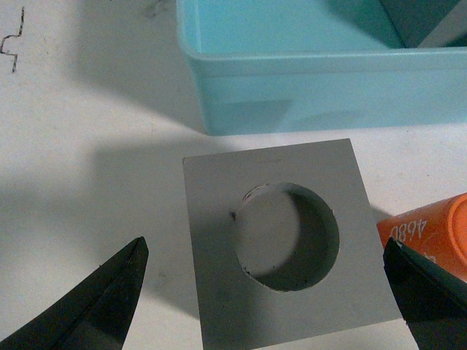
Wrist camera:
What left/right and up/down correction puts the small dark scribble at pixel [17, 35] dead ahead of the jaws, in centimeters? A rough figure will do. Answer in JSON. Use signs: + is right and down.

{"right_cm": -20, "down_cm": -5}

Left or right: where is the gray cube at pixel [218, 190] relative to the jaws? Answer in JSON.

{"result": "left"}

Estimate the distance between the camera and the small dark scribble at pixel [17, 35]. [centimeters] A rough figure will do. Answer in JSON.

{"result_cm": 26}

